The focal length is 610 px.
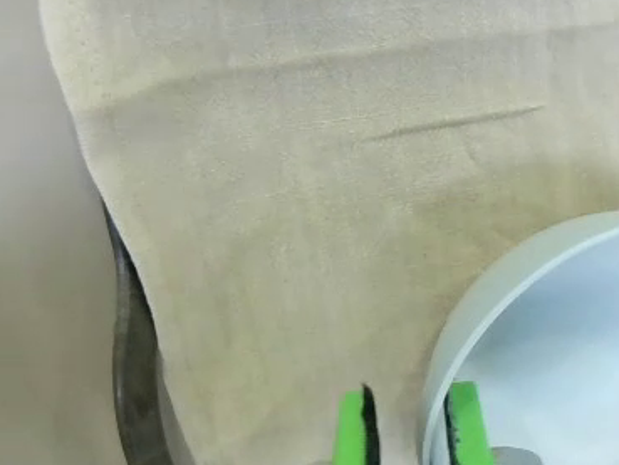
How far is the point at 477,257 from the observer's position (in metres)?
0.173

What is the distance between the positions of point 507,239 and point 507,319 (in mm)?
25

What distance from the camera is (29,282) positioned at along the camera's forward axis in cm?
16.6

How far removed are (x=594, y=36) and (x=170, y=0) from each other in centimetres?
11.9

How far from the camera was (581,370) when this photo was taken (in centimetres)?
16.8

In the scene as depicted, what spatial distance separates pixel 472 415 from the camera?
0.392 feet

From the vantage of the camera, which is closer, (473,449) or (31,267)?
(473,449)

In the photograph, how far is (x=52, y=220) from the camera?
162mm

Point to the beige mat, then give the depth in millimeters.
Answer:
(366, 36), 147 millimeters

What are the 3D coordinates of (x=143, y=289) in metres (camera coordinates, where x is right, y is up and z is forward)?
(-0.047, -0.016, 0.169)

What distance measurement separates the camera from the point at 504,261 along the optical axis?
160 millimetres

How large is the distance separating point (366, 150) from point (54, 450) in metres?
0.141

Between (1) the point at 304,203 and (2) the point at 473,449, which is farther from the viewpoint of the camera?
(1) the point at 304,203

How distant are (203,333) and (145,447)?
50 millimetres

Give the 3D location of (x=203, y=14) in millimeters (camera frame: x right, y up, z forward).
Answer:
(-27, 53, 143)

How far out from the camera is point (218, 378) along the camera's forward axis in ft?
0.576

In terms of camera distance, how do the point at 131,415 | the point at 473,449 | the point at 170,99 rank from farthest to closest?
the point at 131,415 → the point at 170,99 → the point at 473,449

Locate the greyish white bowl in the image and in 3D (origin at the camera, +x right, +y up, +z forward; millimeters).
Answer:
(618,355), at (92, -38, 164)

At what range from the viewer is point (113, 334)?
0.174 meters
